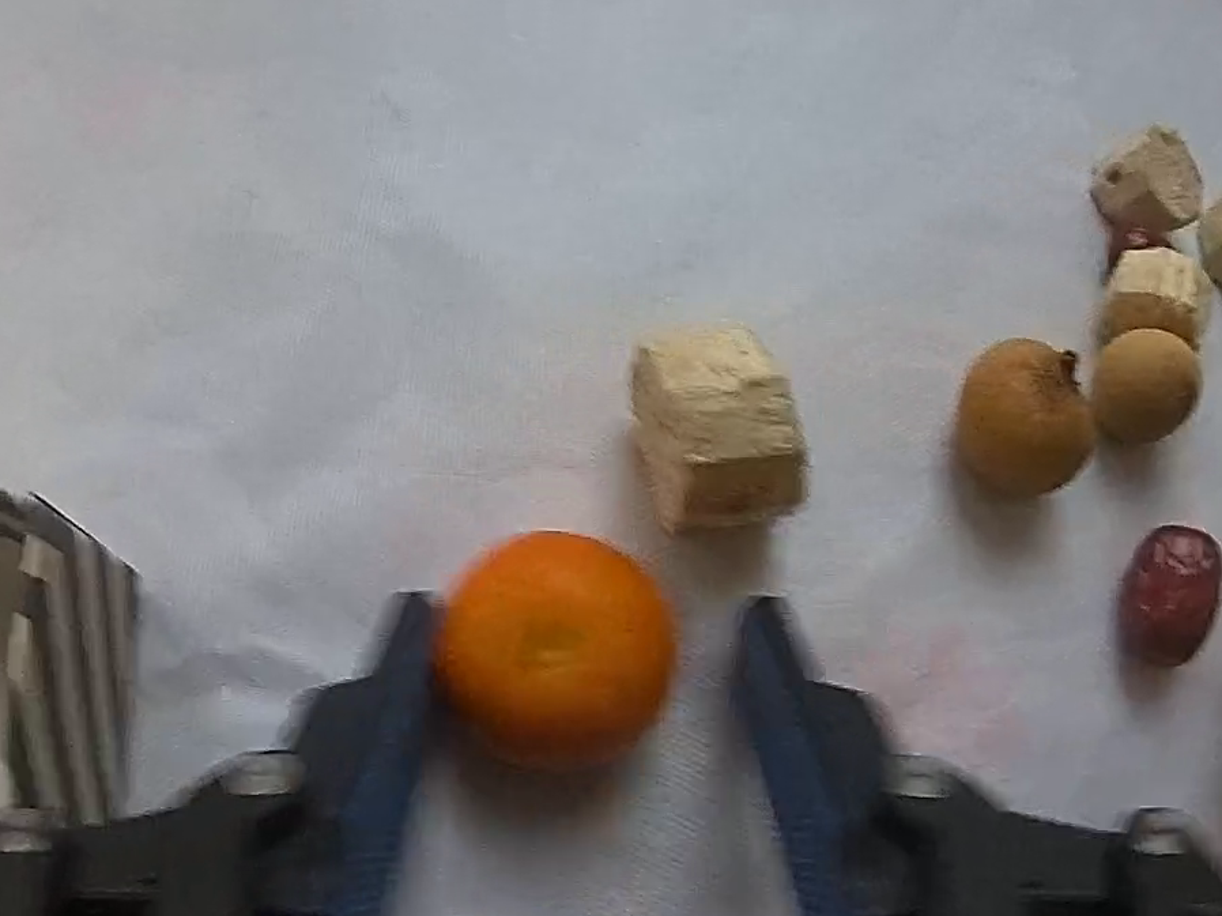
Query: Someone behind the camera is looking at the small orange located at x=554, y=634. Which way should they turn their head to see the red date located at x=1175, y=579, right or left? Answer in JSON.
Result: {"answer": "right"}
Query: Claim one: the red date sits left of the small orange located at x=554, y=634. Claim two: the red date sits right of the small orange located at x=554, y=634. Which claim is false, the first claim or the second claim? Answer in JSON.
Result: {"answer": "the first claim"}
